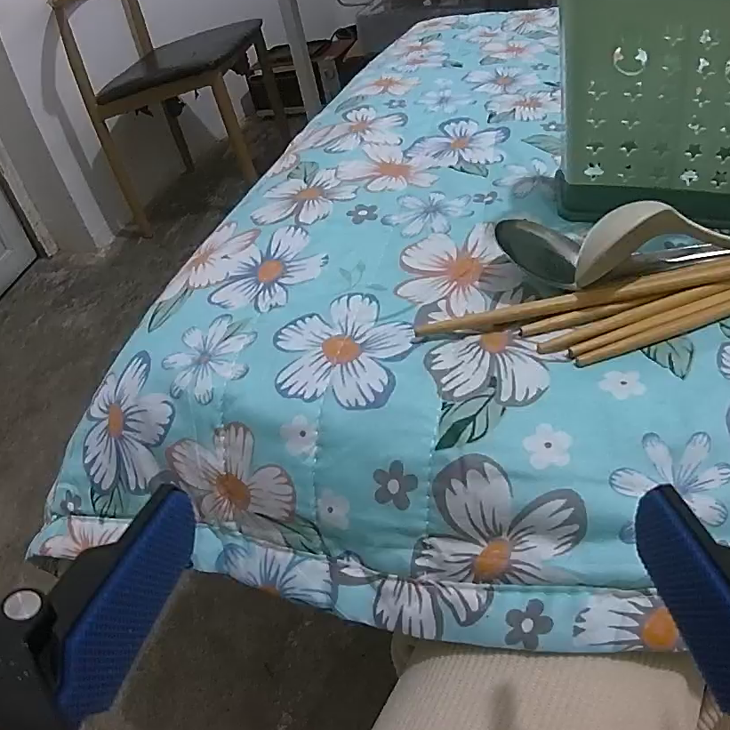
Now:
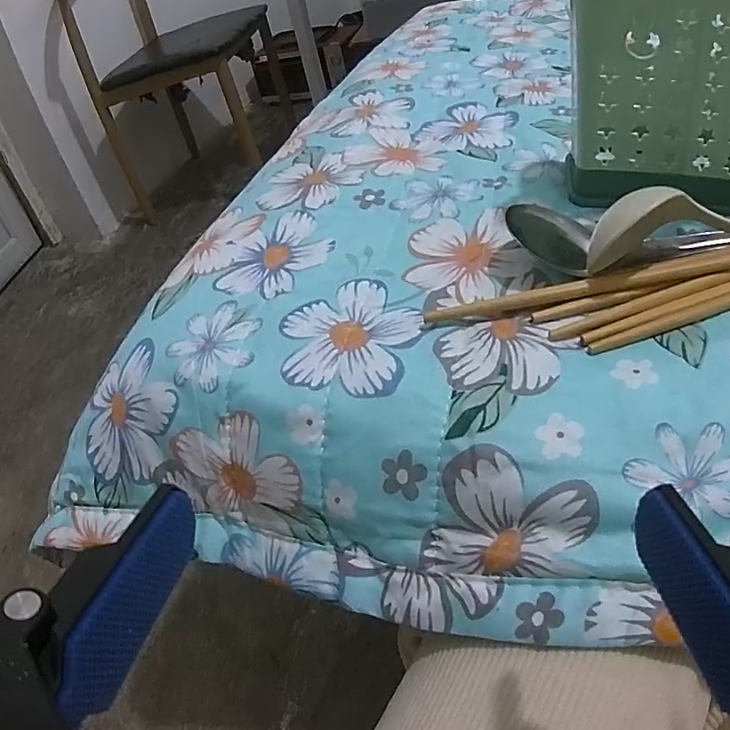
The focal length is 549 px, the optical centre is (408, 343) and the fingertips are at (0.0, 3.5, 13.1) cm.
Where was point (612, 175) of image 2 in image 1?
[600, 190]
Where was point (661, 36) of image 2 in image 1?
[649, 52]
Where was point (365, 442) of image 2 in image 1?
[357, 452]
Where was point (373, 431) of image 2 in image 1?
[365, 442]
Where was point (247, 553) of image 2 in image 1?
[241, 562]
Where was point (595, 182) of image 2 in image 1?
[584, 197]
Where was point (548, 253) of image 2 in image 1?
[537, 267]
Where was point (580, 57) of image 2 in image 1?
[569, 73]
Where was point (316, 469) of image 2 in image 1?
[309, 479]
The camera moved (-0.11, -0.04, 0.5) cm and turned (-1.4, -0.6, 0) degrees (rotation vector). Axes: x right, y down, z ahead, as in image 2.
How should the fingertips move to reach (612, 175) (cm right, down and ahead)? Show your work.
Same point in image 1: (600, 190)
Lens distortion: too large to triangulate
Depth ≈ 27.8 cm
Right of the camera ≈ 11.3 cm
Down from the camera ≈ -9.3 cm
Offset = (right, down, depth) - fingertips = (11.3, -9.3, 27.8) - (0.0, 3.5, 13.1) = (11.3, -12.8, 14.7) cm
Between the fingers? no
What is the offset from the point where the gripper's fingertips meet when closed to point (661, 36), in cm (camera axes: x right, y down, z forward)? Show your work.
Same point in image 1: (649, 52)
Lens distortion: too large to triangulate
Depth ≈ 21.2 cm
Right of the camera ≈ 12.1 cm
Down from the camera ≈ -14.7 cm
Offset = (right, down, depth) - fingertips = (12.1, -14.7, 21.2) - (0.0, 3.5, 13.1) = (12.1, -18.2, 8.1) cm
Between the fingers? no
